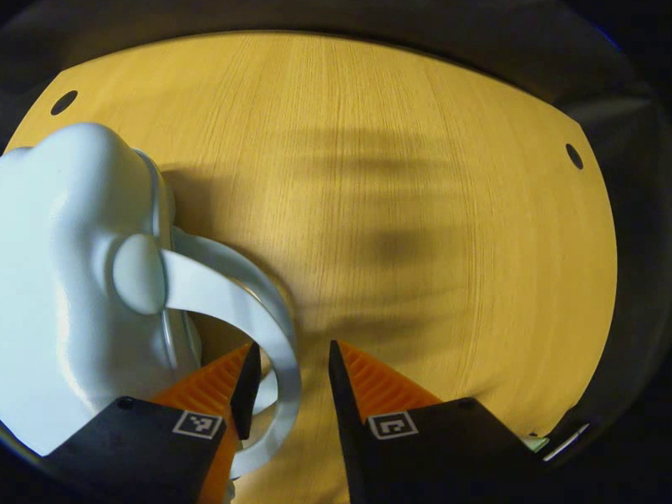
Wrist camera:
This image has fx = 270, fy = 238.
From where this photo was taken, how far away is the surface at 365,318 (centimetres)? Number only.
21.5
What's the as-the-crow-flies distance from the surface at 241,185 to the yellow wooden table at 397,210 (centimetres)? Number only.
13.8
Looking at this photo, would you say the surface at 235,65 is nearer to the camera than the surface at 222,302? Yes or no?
No.
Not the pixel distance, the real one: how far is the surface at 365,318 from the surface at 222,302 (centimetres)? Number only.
13.6
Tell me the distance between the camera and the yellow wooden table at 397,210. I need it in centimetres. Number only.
23.0
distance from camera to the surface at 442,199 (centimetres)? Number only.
23.9
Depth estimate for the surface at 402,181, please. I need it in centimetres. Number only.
23.5
